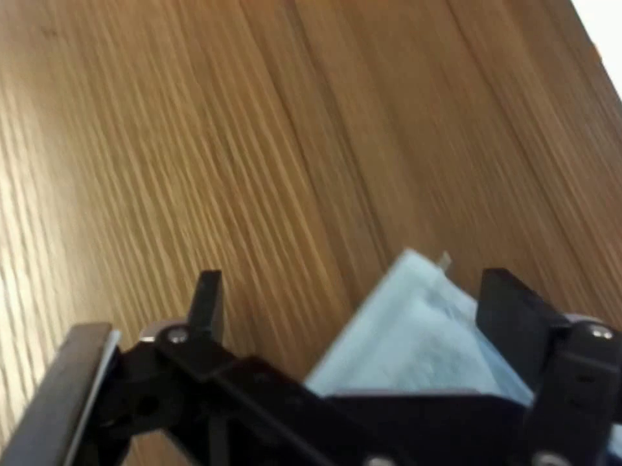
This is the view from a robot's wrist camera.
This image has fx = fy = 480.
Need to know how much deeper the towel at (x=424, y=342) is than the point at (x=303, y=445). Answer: 0.117 m behind.
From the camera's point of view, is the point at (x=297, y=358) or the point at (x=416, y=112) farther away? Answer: The point at (x=416, y=112) is the farther one.
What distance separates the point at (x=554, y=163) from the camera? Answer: Around 0.228 m.
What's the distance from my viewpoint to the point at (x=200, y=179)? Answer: I'd estimate 0.192 m.
